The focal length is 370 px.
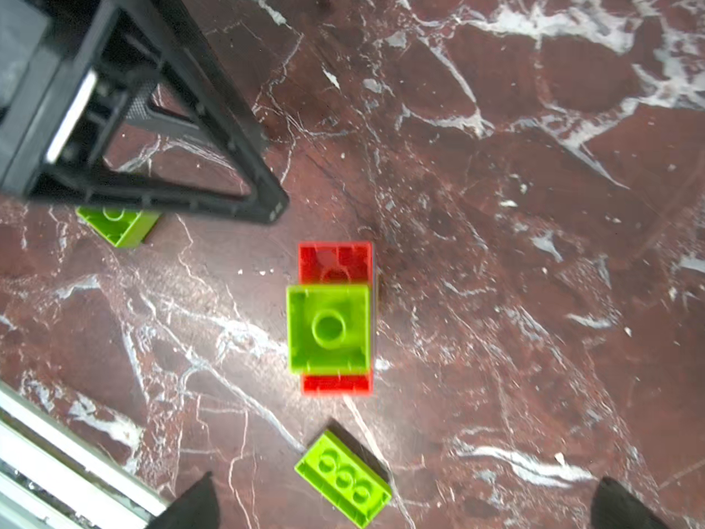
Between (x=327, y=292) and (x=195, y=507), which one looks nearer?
(x=195, y=507)

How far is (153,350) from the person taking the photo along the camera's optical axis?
11.19 inches

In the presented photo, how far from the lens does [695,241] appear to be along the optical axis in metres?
0.238

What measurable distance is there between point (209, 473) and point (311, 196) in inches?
7.94

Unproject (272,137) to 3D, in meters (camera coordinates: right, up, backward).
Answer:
(-0.052, 0.080, -0.268)

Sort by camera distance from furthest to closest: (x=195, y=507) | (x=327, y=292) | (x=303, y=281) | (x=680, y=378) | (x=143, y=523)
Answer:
(x=143, y=523) → (x=680, y=378) → (x=303, y=281) → (x=327, y=292) → (x=195, y=507)

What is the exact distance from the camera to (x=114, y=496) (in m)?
0.293

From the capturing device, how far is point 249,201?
0.528ft

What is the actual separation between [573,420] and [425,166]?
0.204 m

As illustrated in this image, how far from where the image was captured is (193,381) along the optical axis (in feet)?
0.926

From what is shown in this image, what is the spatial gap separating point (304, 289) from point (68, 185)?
0.078 m

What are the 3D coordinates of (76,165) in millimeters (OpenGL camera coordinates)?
(-84, 28, -130)

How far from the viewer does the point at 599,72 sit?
9.48 inches

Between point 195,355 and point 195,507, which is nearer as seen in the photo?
point 195,507

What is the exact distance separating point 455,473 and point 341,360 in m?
0.179

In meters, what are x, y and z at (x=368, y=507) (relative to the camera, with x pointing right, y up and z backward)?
(0.013, -0.163, -0.265)

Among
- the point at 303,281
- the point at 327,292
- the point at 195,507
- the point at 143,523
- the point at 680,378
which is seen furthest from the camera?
the point at 143,523

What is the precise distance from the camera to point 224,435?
28.2 cm

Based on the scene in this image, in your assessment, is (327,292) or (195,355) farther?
(195,355)

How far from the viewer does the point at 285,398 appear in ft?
0.906

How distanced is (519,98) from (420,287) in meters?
0.138

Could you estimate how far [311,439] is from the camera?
0.905 ft

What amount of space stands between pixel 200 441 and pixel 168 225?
0.145 meters
